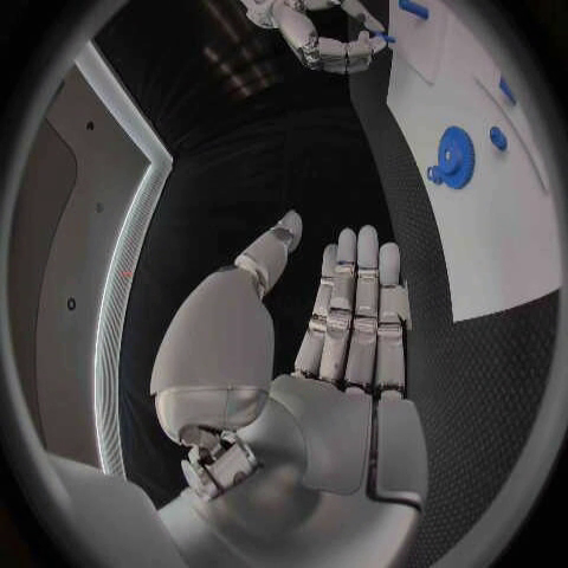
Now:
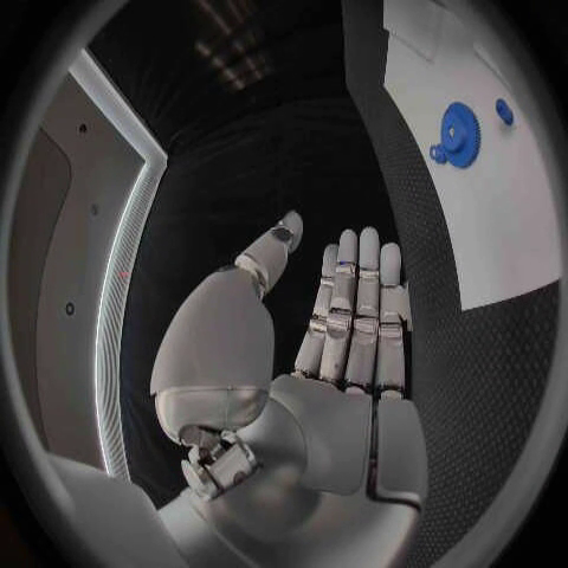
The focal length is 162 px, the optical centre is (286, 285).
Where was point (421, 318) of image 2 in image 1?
[416, 328]
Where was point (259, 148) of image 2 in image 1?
[264, 155]
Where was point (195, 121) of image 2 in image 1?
[201, 125]
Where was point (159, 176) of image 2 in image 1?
[164, 178]
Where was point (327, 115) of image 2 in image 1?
[330, 125]
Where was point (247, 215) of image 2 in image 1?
[251, 221]
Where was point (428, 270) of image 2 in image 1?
[423, 282]
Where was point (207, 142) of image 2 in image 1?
[212, 146]
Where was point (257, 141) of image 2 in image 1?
[261, 148]
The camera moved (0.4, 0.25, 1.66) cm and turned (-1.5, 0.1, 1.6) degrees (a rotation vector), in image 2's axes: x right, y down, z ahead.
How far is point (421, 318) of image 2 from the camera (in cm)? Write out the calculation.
Same point in image 1: (416, 328)
Lens distortion: too large to triangulate
Depth by eye ≈ 22.7 cm
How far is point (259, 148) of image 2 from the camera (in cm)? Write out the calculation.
Same point in image 1: (264, 155)
Lens distortion: too large to triangulate
Depth by eye ≈ 86.4 cm
